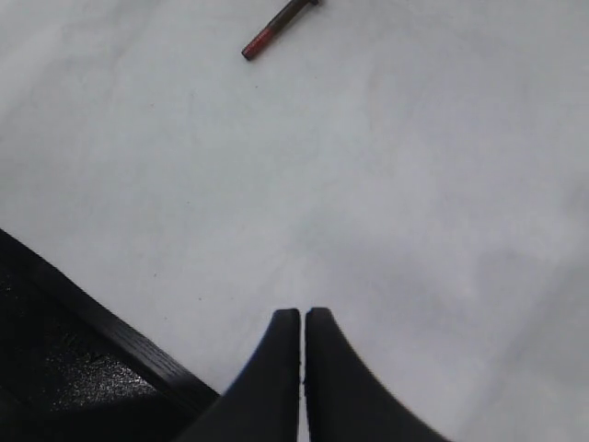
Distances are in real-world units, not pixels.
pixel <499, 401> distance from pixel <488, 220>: 11.0 cm
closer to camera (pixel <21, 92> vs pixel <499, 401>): pixel <499, 401>
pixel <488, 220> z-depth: 29.4 cm
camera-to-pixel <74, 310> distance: 32.4 cm
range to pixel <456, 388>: 27.8 cm
